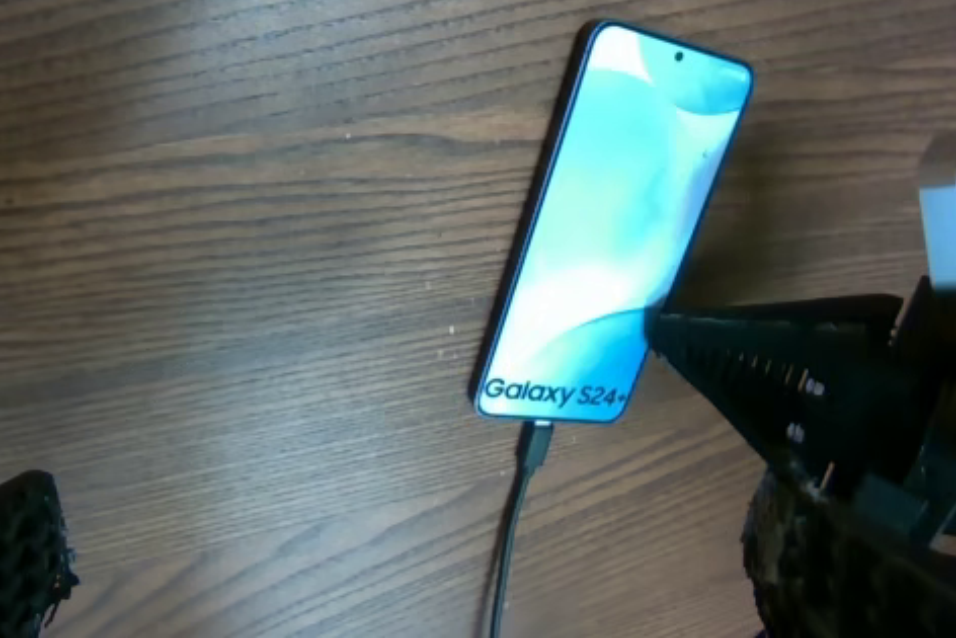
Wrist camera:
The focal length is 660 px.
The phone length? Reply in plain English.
It measures roughly 15.5 cm.
